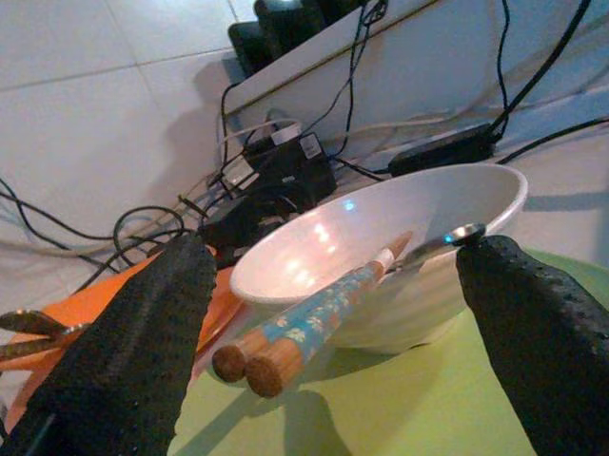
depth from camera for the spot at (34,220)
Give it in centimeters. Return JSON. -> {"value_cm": 52.8}
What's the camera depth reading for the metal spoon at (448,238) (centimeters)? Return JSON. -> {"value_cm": 10.0}
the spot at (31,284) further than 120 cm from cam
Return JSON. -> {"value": false}
